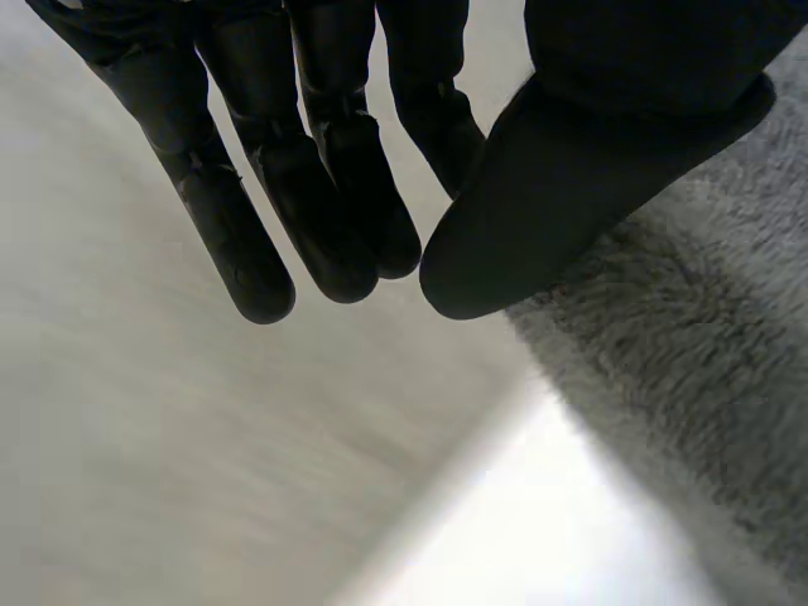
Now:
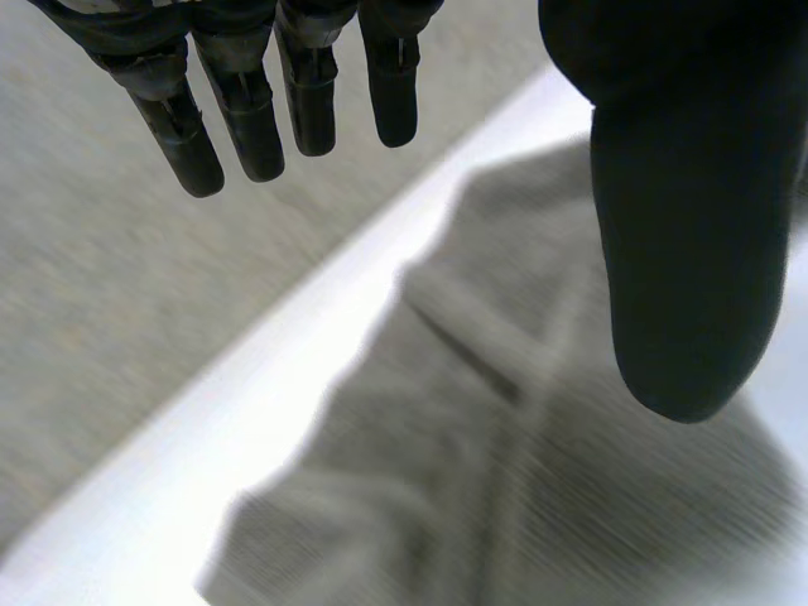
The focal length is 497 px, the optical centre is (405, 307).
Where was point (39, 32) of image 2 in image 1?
[75, 292]
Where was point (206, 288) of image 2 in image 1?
[247, 574]
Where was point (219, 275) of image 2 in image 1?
[264, 553]
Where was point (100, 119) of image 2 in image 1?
[129, 375]
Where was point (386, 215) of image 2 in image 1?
[469, 443]
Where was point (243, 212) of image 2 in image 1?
[294, 464]
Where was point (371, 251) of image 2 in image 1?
[461, 508]
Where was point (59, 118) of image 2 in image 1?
[84, 381]
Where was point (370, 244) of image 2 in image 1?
[457, 492]
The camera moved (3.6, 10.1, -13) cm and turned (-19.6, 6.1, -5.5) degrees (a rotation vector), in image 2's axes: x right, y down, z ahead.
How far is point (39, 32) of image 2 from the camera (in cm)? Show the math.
Same point in image 1: (75, 292)
Lens distortion: small
Without the rotation = (75, 292) rotated by (19.6, -6.1, 5.5) degrees = (-30, 62)
Shift in x = -30 - 39 = -69 px
Pixels from centre = -30 - 405 = -435 px
Depth = (focal length * move right - pixels from centre * move ahead) / shift = (497 * 3.6 - (-435) * (-13)) / (-69) = (1789.2 - 5655) / (-69) = -3865.8 / (-69) = 56.0 cm
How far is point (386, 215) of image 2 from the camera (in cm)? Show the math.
Same point in image 1: (469, 443)
Lens distortion: small
Without the rotation = (469, 443) rotated by (19.6, -6.1, 5.5) degrees = (409, 272)
Shift in y = 272 - 215 = 57 px
Pixels from centre = 272 - 307 = -35 px
Depth = (focal length * move down - pixels from centre * move ahead) / shift = (497 * 10.1 - (-35) * (-13)) / 57 = (5019.7 - 455) / 57 = 4564.7 / 57 = 80.1 cm
